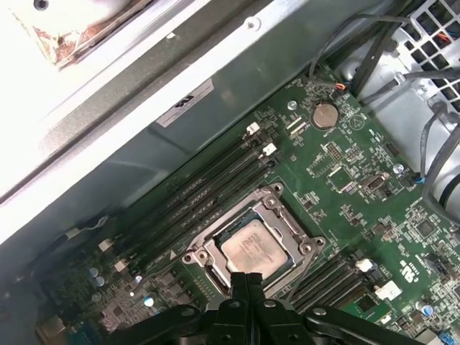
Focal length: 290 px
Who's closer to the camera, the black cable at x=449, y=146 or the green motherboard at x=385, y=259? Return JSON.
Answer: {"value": "black cable"}
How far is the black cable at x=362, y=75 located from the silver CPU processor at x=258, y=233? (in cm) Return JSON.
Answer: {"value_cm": 16.1}
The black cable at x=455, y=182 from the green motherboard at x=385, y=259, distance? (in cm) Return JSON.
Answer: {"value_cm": 8.7}
